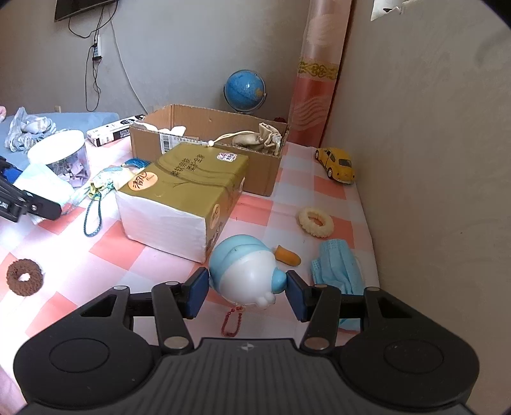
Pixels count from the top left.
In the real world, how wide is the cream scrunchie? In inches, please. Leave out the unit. 1.9
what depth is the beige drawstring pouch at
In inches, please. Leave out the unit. 11.9
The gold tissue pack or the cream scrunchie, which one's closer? gold tissue pack
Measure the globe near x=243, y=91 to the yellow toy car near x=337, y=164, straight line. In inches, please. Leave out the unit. 31.4
